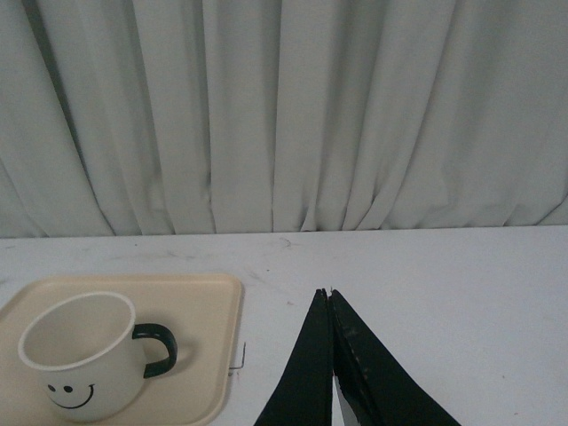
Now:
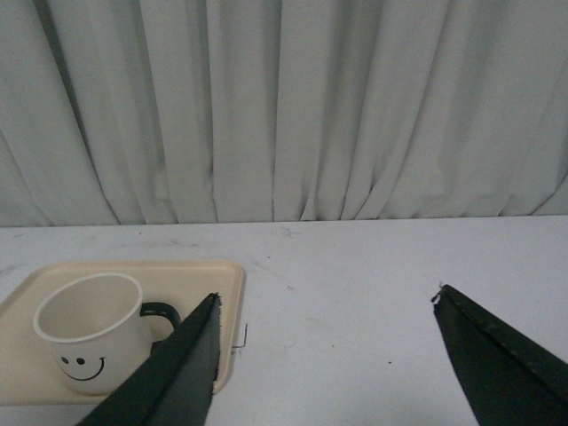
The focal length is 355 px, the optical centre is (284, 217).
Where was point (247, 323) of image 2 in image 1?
[245, 342]
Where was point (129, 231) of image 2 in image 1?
[124, 242]
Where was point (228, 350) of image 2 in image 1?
[225, 372]
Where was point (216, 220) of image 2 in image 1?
[214, 231]
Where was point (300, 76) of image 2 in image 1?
[300, 84]
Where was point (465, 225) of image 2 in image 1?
[470, 236]
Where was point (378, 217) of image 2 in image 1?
[380, 228]
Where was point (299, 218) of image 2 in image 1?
[299, 229]
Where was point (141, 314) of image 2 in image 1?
[133, 337]
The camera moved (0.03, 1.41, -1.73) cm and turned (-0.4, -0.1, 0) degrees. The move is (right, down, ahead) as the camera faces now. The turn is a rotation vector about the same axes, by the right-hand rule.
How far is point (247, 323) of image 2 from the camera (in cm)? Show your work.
Same point in image 1: (245, 342)
Lens distortion: small
Corrected for the turn = (245, 342) rotated by (0.4, 0.1, 0) degrees = (246, 339)
Disparity in y = 339 - 323 = 16 px
Pixels from centre = 339 - 217 = 122 px
Depth = (focal length * move down - pixels from centre * move ahead) / disparity = (355 * 1.41 - 122 * (-1.73)) / 16 = (500.55 - (-211.06)) / 16 = 711.61 / 16 = 44.5 cm
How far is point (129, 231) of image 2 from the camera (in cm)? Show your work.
Same point in image 1: (124, 242)
Lens distortion: small
Corrected for the turn = (124, 242) rotated by (0.4, 0.1, 0) degrees = (125, 239)
Disparity in y = 239 - 231 = 8 px, too small to triangulate
Depth by eye ~ 61.6 cm
